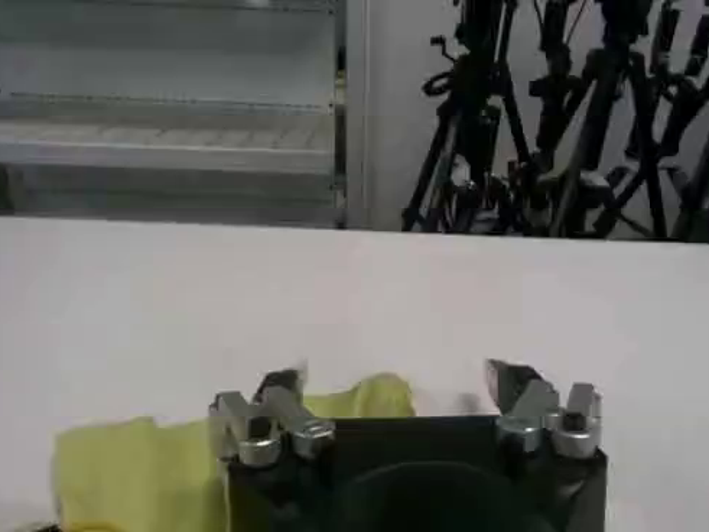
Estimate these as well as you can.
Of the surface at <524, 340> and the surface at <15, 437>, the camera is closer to the surface at <15, 437>.
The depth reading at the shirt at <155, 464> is 19.7 centimeters.
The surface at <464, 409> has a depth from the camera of 22.6 centimeters.
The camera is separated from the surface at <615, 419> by 21.7 centimeters.
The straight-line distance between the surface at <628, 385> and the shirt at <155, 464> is 22.9 centimeters.
